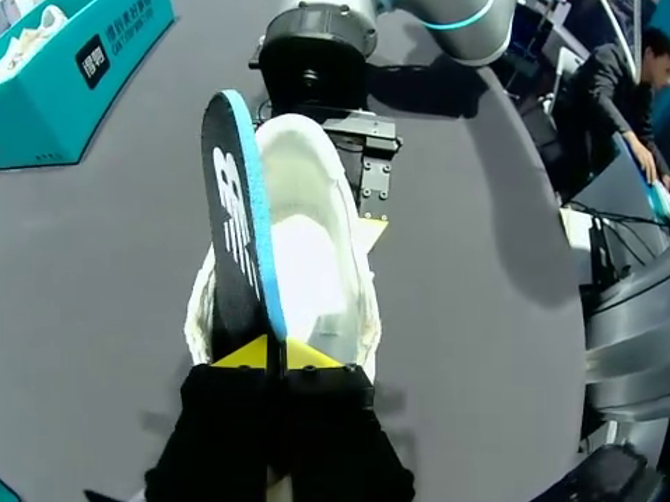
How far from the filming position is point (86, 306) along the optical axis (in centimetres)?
18.5

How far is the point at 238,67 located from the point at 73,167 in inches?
9.68

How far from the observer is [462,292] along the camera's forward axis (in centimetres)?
24.9

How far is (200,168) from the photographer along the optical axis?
252mm

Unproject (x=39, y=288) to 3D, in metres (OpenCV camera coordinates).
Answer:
(-0.278, 0.045, 0.176)

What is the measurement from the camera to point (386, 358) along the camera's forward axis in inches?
8.57

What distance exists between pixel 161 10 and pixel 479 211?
0.56 meters

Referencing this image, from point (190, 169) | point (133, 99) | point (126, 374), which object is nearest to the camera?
point (126, 374)

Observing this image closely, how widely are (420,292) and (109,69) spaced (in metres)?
0.44

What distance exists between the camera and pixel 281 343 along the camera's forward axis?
4.18 inches

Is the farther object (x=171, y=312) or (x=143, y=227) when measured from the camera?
(x=143, y=227)

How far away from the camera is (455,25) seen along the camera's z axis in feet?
0.69

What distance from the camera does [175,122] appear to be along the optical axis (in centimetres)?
27.0

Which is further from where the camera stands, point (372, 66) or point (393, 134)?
point (372, 66)

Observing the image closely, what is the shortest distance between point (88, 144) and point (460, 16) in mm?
431

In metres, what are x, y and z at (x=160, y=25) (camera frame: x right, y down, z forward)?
(-0.278, -0.378, 0.322)

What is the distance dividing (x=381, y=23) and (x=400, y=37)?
0.193 feet

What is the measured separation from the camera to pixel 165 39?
33.5cm

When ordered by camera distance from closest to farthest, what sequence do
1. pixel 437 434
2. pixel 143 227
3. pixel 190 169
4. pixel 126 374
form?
pixel 126 374, pixel 437 434, pixel 143 227, pixel 190 169

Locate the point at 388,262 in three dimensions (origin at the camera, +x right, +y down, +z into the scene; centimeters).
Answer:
(4.5, 1.0, 24.8)

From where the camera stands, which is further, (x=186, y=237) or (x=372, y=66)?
(x=372, y=66)

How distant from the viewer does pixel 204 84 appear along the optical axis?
299 millimetres

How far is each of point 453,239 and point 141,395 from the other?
30.0 cm
